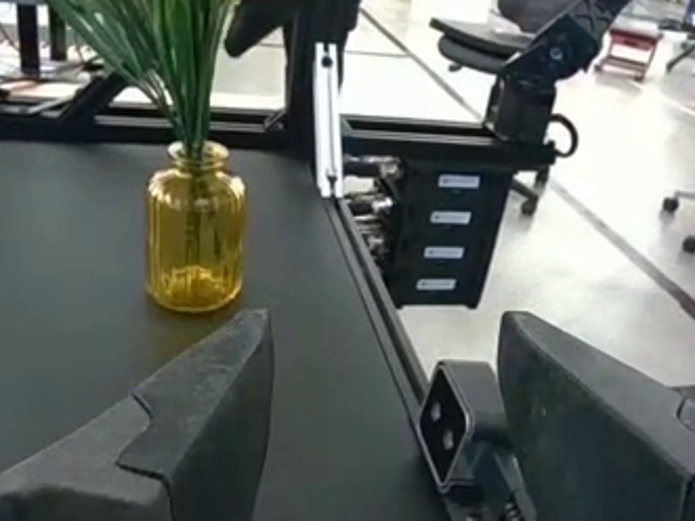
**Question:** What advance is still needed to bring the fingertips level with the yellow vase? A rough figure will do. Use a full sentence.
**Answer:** The remaining forward travel before the fingers are even with the yellow vase is 282 mm.

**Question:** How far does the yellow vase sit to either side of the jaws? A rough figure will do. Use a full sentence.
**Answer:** The left-right offset of the yellow vase with respect to the end effector is 91 mm left.

